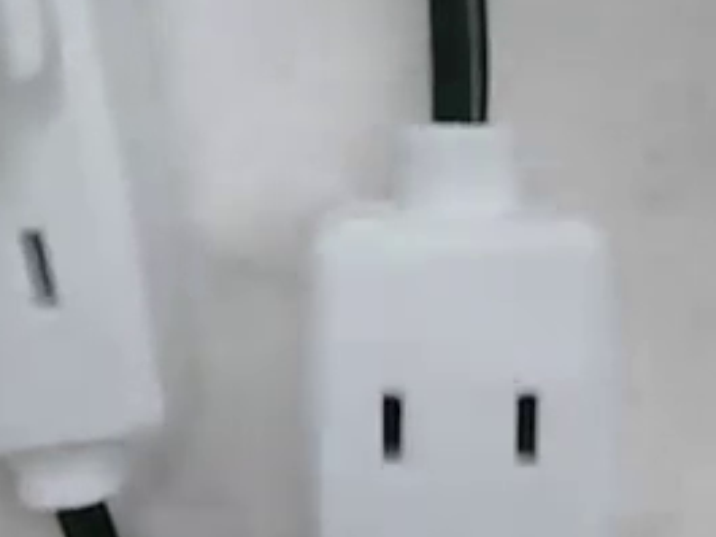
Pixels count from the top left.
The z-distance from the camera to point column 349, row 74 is 10.9 centimeters.
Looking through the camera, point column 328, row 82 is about 11.0 centimeters away.
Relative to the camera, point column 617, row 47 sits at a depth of 10.6 centimeters.
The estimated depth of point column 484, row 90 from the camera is 10.7 centimeters.
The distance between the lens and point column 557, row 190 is 11.0 centimeters.
